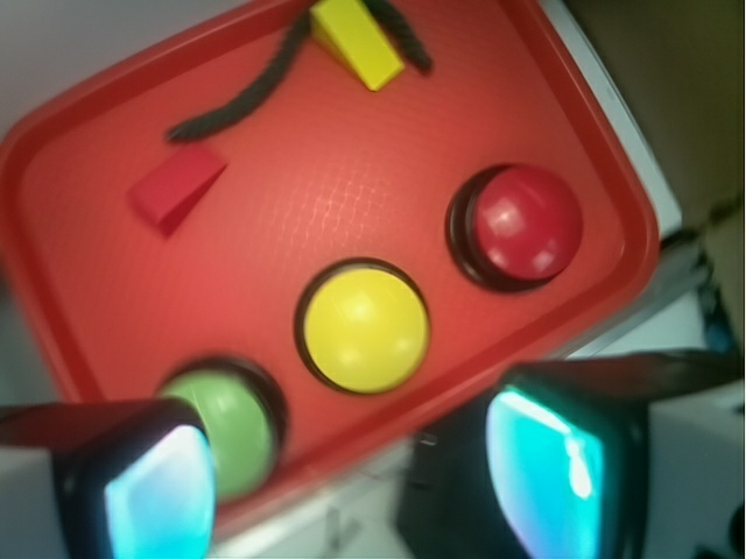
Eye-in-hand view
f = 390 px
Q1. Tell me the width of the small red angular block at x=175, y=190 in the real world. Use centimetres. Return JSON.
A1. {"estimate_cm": 3.3}

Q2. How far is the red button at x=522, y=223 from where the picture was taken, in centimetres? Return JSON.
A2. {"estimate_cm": 23.4}

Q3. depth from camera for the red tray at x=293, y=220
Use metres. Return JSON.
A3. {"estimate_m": 0.260}

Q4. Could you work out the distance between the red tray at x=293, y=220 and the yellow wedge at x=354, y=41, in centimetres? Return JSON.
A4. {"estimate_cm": 12.9}

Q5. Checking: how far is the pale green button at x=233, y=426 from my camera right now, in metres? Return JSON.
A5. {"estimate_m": 0.209}

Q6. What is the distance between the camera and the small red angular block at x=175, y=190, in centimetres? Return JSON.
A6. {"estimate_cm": 24.6}

